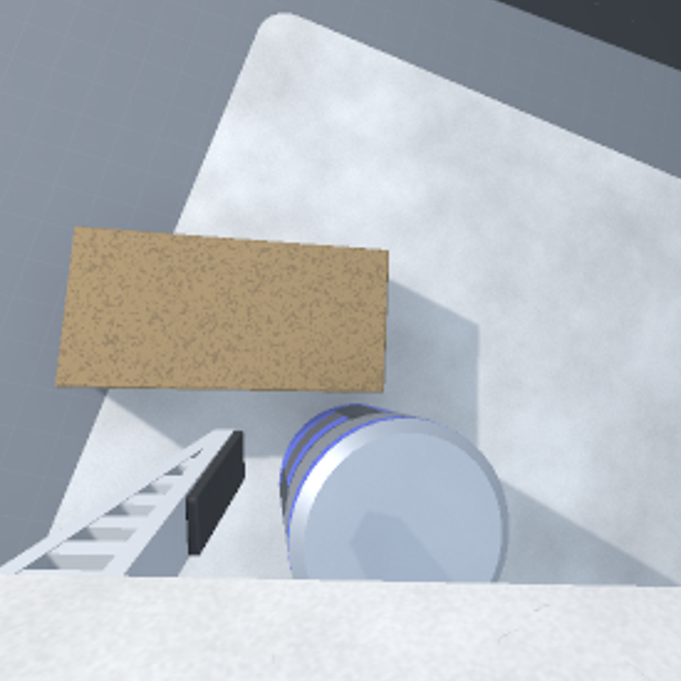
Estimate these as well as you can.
**Say the depth of the box at (221, 315). Tell me briefly.**
Around 25.9 cm.

**Estimate how far from the lens the can at (390, 501) is. Tell me briefly.**
The can at (390, 501) sits about 19.0 cm away.

**Where along the depth axis is point (159, 78), counting from the camera? Tell me briefly.**
It's about 31.2 cm away.

**need distance point (543, 278) to the box at (221, 315)
Tell me briefly.**
That's roughly 16.9 cm.

**In this image, is point (209, 399) over 10 cm away from the camera?**
yes

**How much distance separates the camera from point (543, 278)? Tell me briefly.**
Close to 32.7 cm.

